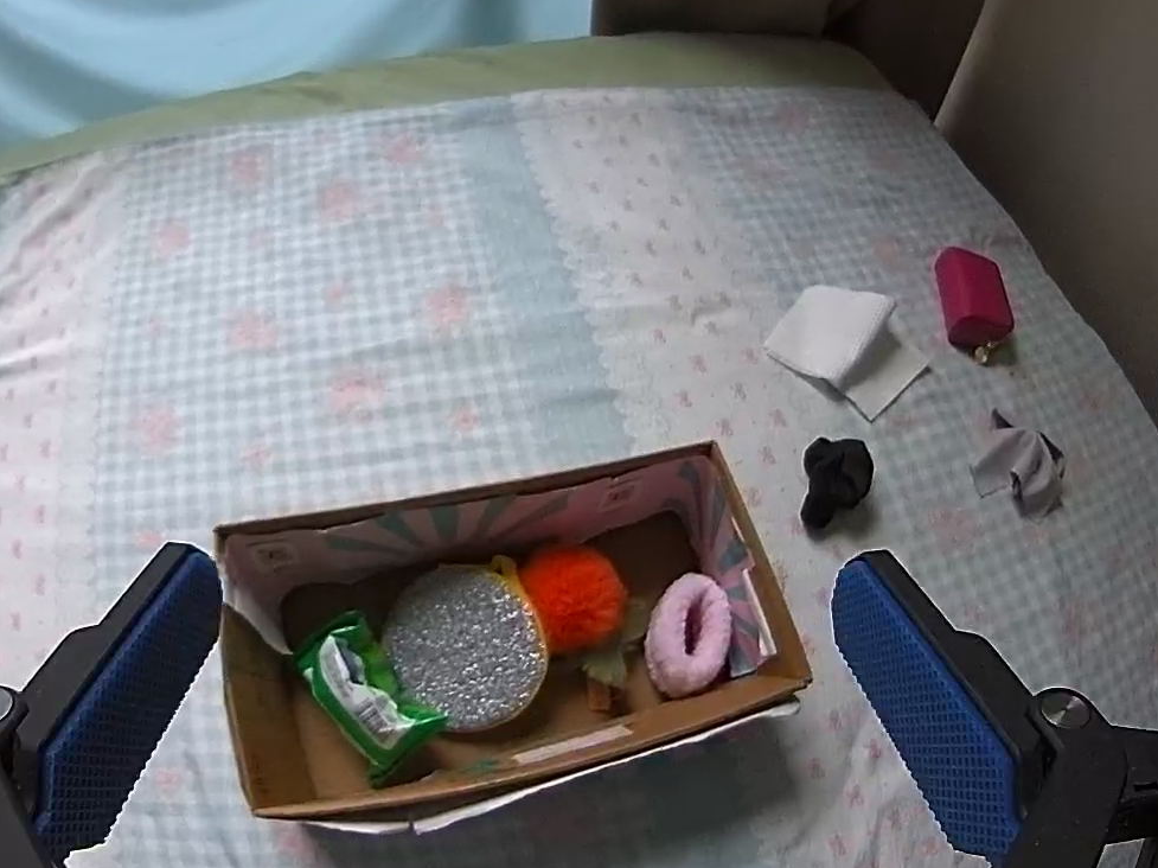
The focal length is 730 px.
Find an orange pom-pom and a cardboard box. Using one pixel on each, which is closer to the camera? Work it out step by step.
Orange pom-pom: pixel (579, 595), depth ~ 45.4 cm
Cardboard box: pixel (664, 516), depth ~ 54.0 cm
Depths: 45.4 < 54.0
Closer to the camera: orange pom-pom
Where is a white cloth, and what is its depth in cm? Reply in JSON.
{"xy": [836, 339], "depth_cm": 62.2}
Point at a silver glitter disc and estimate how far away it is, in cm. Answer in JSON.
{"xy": [460, 638], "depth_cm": 45.7}
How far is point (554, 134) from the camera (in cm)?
80.0
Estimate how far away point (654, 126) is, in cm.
81.9
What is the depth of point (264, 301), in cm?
65.2
